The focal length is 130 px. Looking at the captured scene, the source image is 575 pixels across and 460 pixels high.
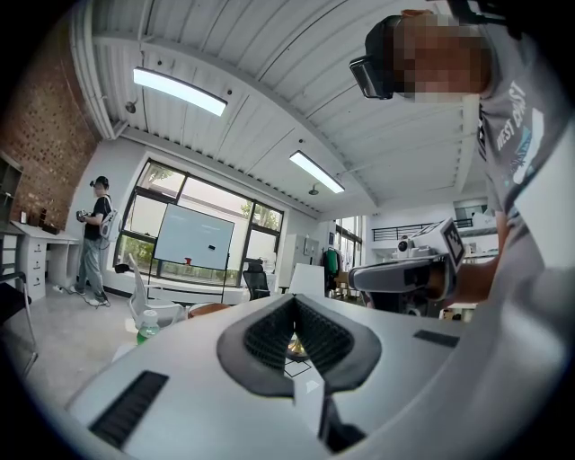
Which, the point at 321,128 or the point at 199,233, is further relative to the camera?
the point at 199,233

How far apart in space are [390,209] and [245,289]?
4.007 metres

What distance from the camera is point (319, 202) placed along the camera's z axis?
13.106 ft

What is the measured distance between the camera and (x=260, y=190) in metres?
3.237

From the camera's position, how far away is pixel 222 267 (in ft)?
7.405

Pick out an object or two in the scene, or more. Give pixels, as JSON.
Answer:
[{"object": "green-topped bottle", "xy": [148, 326]}]

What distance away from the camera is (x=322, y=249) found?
407.2 cm

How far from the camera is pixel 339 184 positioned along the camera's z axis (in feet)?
7.517

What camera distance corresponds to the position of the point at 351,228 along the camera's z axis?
248.54 inches

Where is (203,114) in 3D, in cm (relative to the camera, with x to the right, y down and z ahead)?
(-129.6, -170.0, 143.9)

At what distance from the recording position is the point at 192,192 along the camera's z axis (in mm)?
2592

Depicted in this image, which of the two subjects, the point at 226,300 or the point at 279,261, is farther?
the point at 279,261

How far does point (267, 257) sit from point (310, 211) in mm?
2212

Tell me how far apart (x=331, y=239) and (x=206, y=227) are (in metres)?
4.333

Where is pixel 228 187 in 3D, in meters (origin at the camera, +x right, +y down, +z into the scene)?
(-1.506, -1.007, 3.034)

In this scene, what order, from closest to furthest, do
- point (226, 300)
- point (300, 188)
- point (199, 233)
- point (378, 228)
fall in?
1. point (199, 233)
2. point (226, 300)
3. point (300, 188)
4. point (378, 228)

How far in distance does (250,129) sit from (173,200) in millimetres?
2092

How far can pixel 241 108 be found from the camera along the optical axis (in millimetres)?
1395
